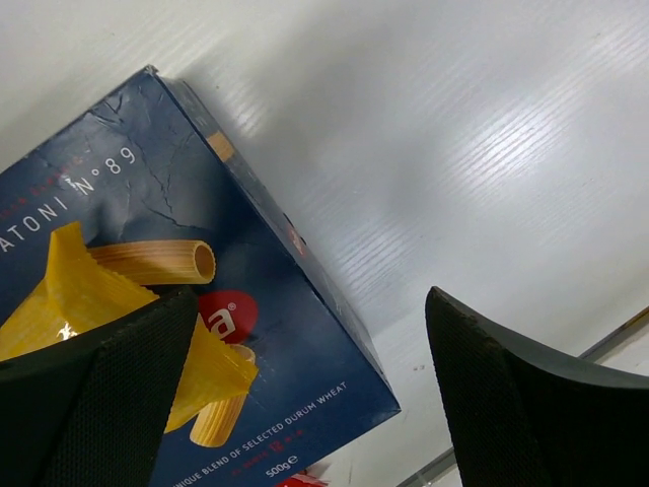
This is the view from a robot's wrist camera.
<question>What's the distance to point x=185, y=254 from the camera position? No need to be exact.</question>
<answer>About 0.17 metres.</answer>
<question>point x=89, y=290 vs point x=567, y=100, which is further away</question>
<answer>The more distant is point x=567, y=100.</answer>
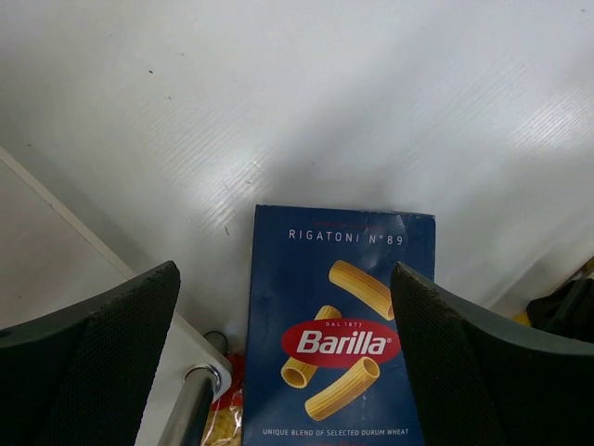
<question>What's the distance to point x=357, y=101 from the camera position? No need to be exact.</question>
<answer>About 0.33 metres.</answer>
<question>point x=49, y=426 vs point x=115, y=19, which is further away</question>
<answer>The more distant is point x=115, y=19.</answer>
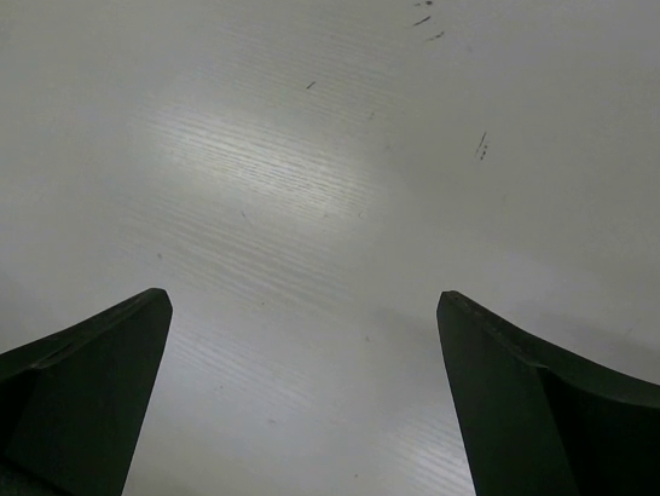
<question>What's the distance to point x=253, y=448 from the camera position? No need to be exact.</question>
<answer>About 0.33 metres.</answer>
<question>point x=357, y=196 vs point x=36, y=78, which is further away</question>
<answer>The more distant is point x=36, y=78.</answer>
